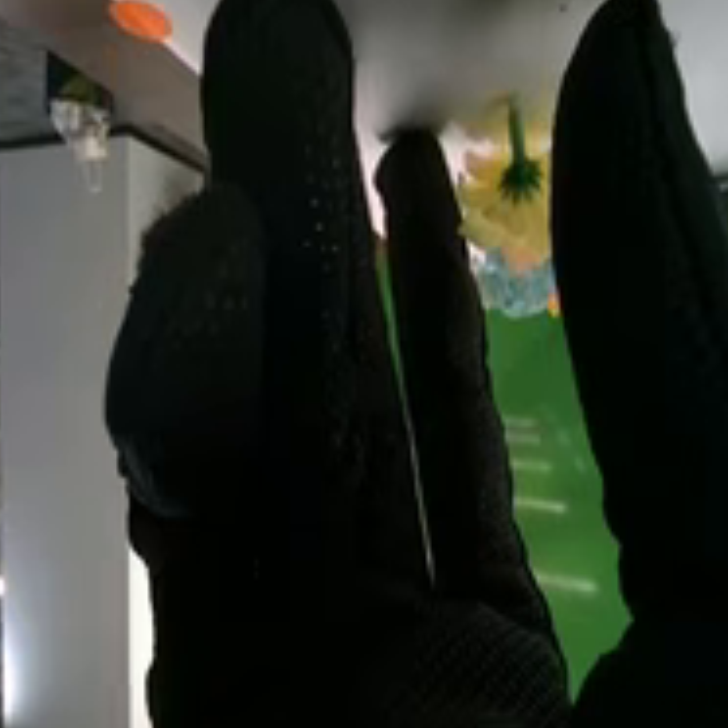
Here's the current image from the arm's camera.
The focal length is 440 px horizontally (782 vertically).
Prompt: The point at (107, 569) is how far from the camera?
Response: 2.73 m

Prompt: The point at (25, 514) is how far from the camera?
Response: 2.83 m

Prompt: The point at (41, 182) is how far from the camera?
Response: 2.78 m

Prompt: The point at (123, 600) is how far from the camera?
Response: 2.72 m

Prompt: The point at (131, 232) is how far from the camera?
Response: 2.70 m

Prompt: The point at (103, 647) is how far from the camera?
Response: 2.74 m

